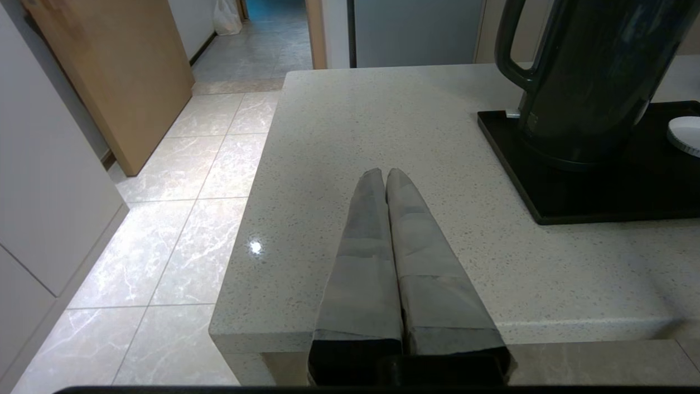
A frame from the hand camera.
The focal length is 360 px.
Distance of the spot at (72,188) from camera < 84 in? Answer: yes
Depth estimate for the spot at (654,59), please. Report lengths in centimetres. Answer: 38.8 cm
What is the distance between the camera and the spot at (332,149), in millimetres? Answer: 565 mm
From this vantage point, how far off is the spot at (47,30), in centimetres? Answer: 144.5 cm
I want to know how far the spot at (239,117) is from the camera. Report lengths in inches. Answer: 95.3 in
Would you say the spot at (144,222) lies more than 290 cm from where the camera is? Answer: no
